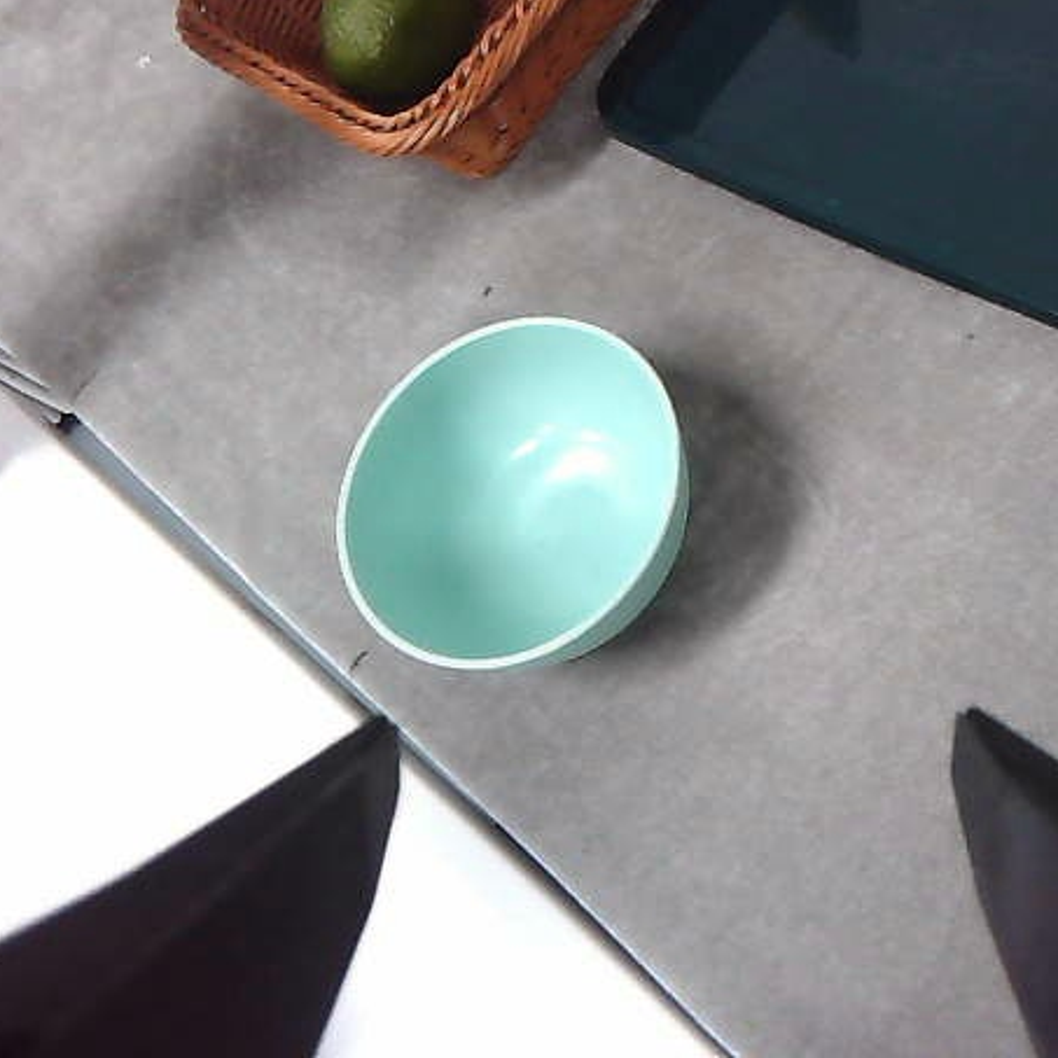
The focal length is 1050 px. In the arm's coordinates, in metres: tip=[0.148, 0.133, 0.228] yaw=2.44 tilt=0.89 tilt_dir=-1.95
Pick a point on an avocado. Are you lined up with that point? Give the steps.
Avocado: at (398, 10)
Going straight down, the gripper lands at: (938, 904)
Gap right in the picture ≈ -0.173 m
Gap up in the picture ≈ 0.343 m
Picture right, in the arm's axes = (cos(yaw), sin(yaw)) = (cos(2.44), sin(2.44)) = (-0.764, 0.645)
Picture up, in the arm's axes = (-sin(yaw), cos(yaw)) = (-0.645, -0.764)
Move = gap right · picture right + gap up · picture up = -0.173 · (-0.764, 0.645) + 0.343 · (-0.645, -0.764) = (-0.089, -0.374) m
Target = tip + move = (0.148, 0.133) + (-0.089, -0.374) = (0.059, -0.241) m
Length of the move = √((-0.089)² + (-0.374)²) = 0.384 m
Lined up (within 0.02 m)? 0.384 ≥ 0.02, so no
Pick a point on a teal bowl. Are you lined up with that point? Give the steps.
Teal bowl: at (514, 491)
Going straight down, the gripper lands at: (938, 904)
Gap right in the picture ≈ -0.137 m
Gap up in the picture ≈ 0.145 m
Picture right, in the arm's axes = (cos(yaw), sin(yaw)) = (cos(2.44), sin(2.44)) = (-0.764, 0.645)
Picture up, in the arm's axes = (-sin(yaw), cos(yaw)) = (-0.645, -0.764)
Move = gap right · picture right + gap up · picture up = -0.137 · (-0.764, 0.645) + 0.145 · (-0.645, -0.764) = (0.011, -0.199) m
Target = tip + move = (0.148, 0.133) + (0.011, -0.199) = (0.159, -0.066) m
Length of the move = √(0.011² + (-0.199)²) = 0.199 m
Lined up (within 0.02 m)? 0.199 ≥ 0.02, so no
